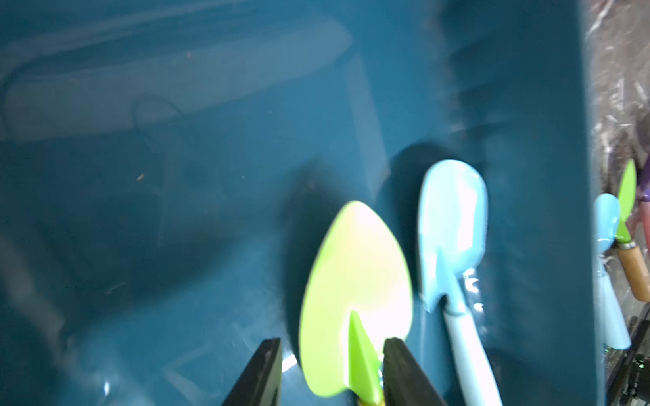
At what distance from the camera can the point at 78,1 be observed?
0.281 ft

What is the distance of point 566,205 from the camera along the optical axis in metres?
0.144

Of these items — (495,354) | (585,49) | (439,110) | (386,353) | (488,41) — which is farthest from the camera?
(495,354)

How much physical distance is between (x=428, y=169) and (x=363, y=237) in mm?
73

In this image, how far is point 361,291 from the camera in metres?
0.133

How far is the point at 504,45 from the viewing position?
133 millimetres

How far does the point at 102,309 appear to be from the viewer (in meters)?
0.102

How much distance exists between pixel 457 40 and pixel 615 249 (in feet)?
1.438

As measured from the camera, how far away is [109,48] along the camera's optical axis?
93mm

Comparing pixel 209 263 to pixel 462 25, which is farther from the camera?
pixel 462 25

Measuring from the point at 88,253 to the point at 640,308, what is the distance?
0.771 metres

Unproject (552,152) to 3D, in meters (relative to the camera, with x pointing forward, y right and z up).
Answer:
(0.139, 0.122, 0.026)

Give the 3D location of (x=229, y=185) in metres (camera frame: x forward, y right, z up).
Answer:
(0.117, -0.041, 0.007)

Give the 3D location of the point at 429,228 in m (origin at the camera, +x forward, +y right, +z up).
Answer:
(0.159, 0.063, -0.014)

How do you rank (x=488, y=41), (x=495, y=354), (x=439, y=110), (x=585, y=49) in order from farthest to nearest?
(x=495, y=354), (x=439, y=110), (x=488, y=41), (x=585, y=49)

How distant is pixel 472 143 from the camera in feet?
0.549

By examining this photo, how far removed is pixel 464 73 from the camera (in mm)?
151

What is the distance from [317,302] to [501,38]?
153 mm

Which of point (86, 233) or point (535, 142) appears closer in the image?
point (86, 233)

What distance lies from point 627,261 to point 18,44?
59.7 cm

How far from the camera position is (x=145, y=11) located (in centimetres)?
9.5

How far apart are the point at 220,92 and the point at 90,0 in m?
0.044

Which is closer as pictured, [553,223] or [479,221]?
[553,223]
